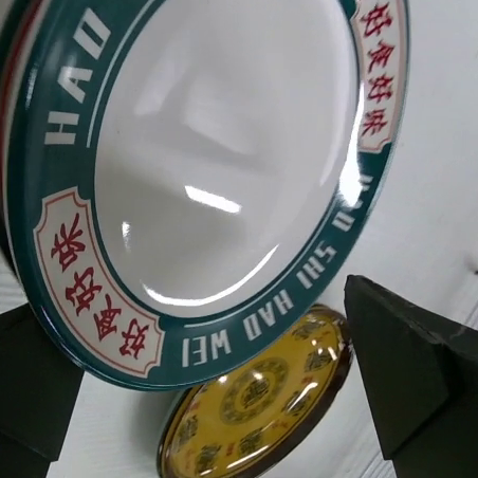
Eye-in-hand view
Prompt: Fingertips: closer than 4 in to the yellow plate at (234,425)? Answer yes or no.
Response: no

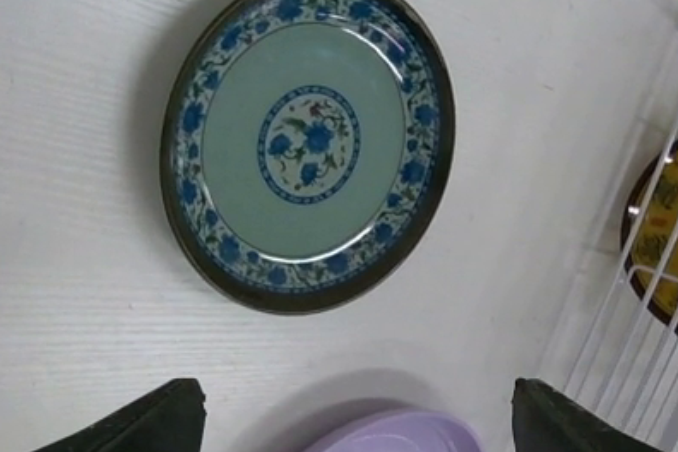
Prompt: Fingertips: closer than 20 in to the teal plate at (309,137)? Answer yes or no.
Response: yes

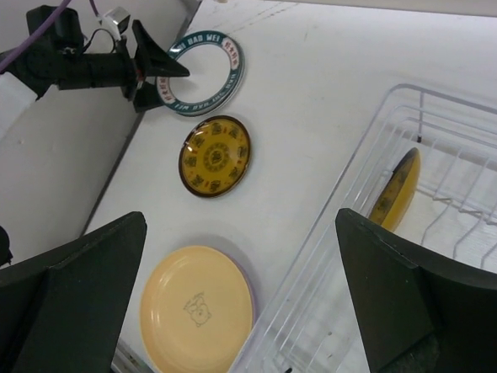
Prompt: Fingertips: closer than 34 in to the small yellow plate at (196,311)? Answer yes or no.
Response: yes

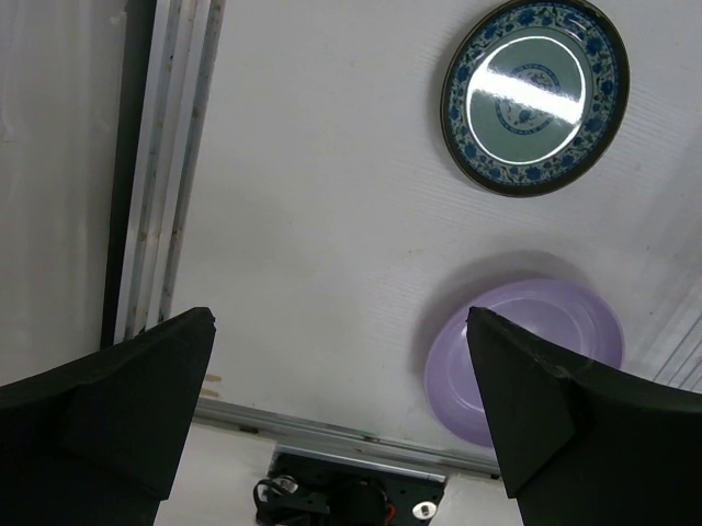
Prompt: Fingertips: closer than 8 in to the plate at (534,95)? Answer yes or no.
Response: no

